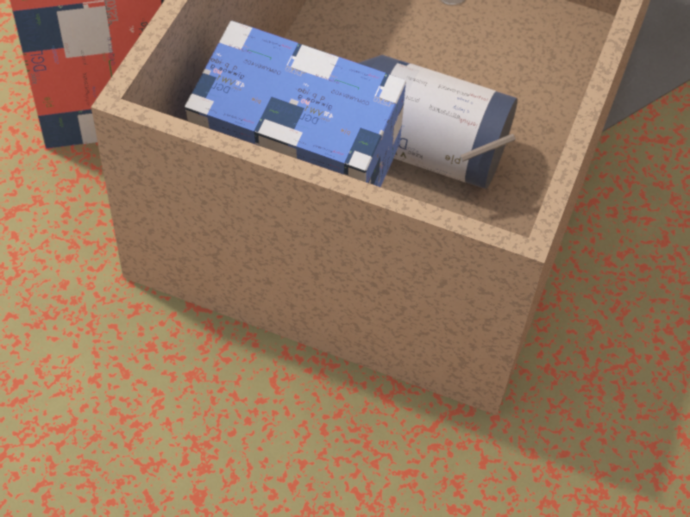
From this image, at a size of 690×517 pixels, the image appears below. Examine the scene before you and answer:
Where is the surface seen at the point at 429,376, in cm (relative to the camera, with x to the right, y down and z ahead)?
(5.2, 7.3, 77.9)

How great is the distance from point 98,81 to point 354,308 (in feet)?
0.806

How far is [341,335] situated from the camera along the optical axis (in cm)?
78.1

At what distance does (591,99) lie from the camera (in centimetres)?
70.9

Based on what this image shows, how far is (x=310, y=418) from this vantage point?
780 mm

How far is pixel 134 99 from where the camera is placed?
0.714 meters

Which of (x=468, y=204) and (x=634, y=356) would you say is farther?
(x=468, y=204)

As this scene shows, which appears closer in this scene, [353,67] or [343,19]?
[353,67]

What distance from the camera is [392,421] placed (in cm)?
78.1

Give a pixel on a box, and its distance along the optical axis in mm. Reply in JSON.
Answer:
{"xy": [301, 103], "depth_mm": 744}

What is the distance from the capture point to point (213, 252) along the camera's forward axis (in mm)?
762

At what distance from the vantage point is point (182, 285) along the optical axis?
0.808 metres

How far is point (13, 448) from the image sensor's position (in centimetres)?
76.0

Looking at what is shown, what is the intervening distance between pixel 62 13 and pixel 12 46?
17.2 cm

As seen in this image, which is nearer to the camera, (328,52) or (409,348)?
(409,348)

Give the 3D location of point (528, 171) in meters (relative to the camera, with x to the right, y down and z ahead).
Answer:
(0.130, -0.062, 0.892)

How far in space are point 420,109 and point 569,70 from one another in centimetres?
16.7

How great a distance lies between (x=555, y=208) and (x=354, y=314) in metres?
0.152
